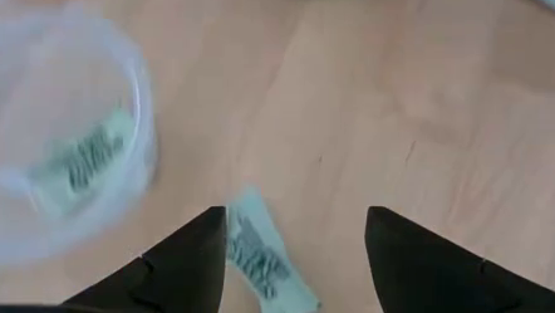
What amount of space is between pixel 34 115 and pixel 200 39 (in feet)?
0.325

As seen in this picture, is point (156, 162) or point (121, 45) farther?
point (156, 162)

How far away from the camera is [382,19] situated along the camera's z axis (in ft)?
0.724

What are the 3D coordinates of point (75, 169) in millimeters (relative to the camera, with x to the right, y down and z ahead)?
(-99, 6, 193)

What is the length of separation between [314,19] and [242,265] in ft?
0.443

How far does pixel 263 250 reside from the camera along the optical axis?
180mm

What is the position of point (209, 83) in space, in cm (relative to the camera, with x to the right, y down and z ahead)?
(-3.7, -3.8, 21.3)

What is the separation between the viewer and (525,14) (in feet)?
0.713

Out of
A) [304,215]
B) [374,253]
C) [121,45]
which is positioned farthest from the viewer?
[304,215]

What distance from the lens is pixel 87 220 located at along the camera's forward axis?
146 millimetres

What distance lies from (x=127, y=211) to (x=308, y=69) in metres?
0.116

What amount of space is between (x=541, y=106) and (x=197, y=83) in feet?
0.553

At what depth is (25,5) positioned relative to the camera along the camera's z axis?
0.237 metres

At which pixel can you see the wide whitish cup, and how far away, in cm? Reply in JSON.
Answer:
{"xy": [19, 138], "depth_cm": 20.4}

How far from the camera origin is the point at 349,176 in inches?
7.62

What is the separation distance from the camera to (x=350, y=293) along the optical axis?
17.7cm

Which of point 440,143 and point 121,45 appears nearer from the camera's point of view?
point 121,45

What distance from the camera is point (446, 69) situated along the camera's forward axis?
0.687ft
